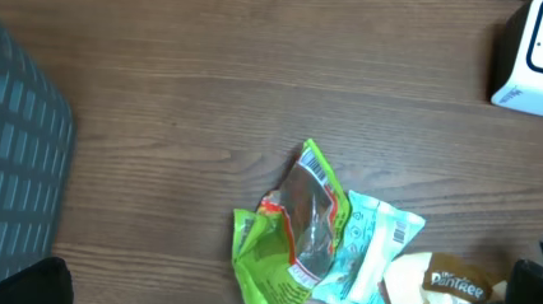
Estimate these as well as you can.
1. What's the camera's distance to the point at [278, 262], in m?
around 0.409 m
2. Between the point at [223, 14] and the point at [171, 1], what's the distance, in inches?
around 2.7 in
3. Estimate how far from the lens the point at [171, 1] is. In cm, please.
around 52.5 cm
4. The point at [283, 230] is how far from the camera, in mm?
around 423 mm
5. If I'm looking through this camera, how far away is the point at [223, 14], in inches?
around 20.6 in
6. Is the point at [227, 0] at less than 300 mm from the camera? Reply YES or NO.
NO
